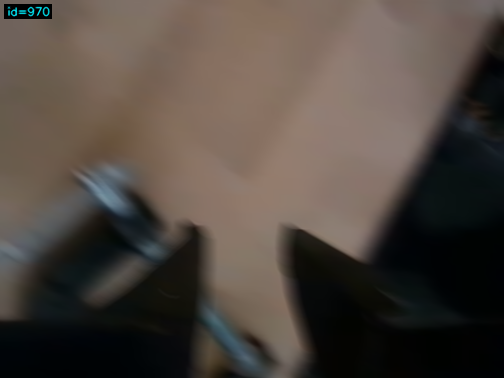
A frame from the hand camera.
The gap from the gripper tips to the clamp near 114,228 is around 9 cm.
